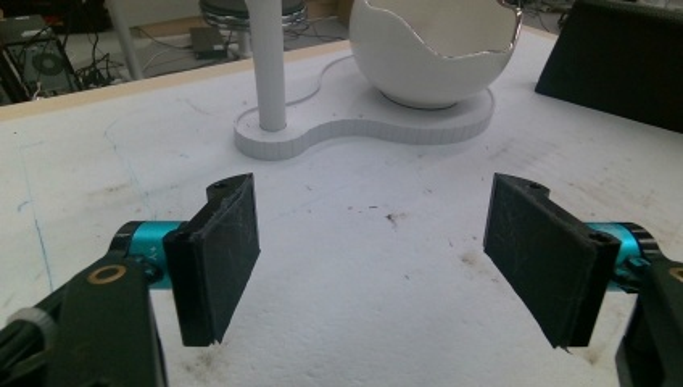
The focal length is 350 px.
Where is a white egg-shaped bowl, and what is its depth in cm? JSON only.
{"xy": [445, 44], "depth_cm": 33.6}
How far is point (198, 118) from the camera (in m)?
0.293
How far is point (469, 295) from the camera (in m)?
0.181
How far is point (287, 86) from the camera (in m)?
0.323
